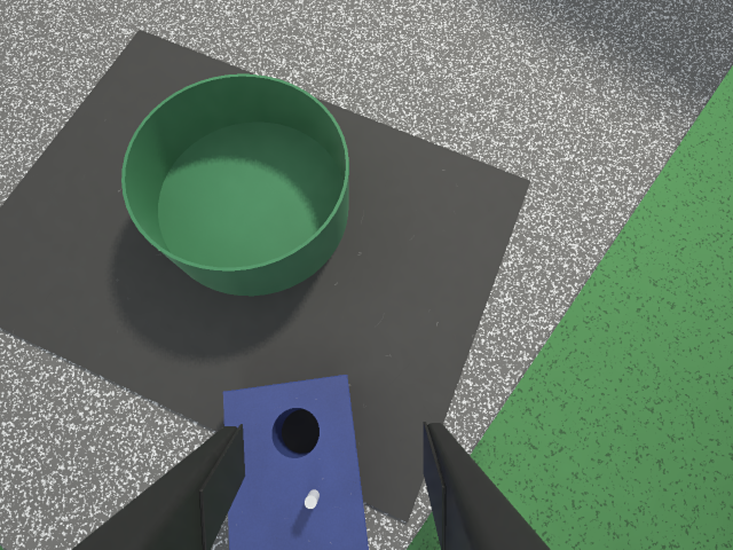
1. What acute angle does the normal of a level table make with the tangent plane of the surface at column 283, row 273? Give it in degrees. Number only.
1
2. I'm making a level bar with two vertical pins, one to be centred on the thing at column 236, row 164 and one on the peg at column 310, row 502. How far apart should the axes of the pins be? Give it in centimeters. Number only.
17.1
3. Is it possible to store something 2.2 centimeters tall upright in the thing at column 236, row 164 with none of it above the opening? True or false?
true
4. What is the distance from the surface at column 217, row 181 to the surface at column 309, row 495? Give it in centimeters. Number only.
19.3
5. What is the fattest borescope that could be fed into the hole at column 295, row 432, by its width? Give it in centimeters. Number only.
2.3
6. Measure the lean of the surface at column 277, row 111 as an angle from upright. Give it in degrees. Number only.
1
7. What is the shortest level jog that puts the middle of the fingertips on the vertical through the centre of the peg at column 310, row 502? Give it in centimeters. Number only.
2.9
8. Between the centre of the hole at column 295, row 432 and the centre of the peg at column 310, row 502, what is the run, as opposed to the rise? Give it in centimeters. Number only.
2.9
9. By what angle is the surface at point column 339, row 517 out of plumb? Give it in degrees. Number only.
90
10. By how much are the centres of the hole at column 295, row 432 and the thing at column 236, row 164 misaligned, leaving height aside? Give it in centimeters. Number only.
14.2
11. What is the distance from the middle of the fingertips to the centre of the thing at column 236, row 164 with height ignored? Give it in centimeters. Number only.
15.1
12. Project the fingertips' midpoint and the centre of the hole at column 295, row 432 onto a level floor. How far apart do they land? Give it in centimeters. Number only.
2.2
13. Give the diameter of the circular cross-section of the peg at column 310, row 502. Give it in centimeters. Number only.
0.5
